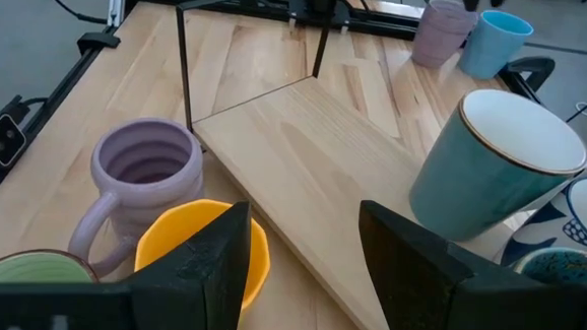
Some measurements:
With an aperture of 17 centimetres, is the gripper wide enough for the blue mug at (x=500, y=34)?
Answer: Yes
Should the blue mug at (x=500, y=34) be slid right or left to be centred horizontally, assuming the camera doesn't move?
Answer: left
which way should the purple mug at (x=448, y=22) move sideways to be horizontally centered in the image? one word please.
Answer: left
